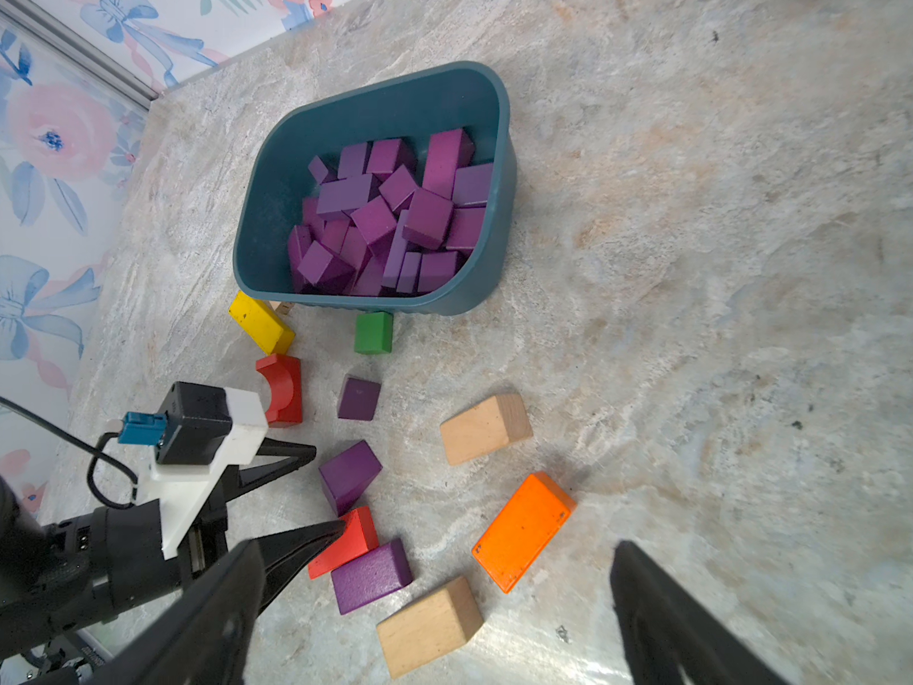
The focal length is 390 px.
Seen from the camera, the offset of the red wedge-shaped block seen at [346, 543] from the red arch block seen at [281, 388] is 7.9 centimetres to the right, 10.6 centimetres down and 6.6 centimetres back.
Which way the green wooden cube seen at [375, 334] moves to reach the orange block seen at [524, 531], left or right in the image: right.
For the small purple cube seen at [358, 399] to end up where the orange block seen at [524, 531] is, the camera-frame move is 12.0 centimetres to the right, 6.2 centimetres down and 8.7 centimetres back.
